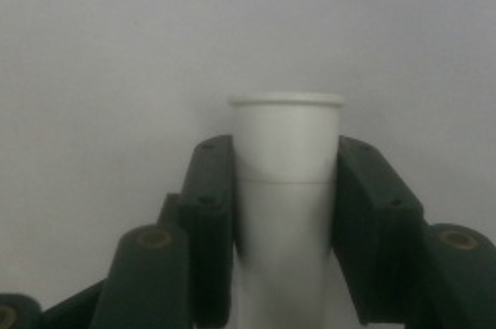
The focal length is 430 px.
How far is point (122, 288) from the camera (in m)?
0.057
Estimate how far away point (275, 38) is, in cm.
12.4
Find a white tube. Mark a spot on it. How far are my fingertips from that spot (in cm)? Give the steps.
Where the fingertips would meet: pixel (278, 166), depth ≈ 11.2 cm
White tube: pixel (283, 122), depth ≈ 7.3 cm
Ahead = object depth - fingertip depth = 7.3 - 11.2 = -3.9 cm
Right of the fingertips ≈ -0.2 cm
Down from the fingertips ≈ -1.0 cm
Distance = √(ahead² + right² + down²) = √((-3.9)² + (-0.2)² + (-1.0)²) = 4.0 cm
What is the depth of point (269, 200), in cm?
7.5
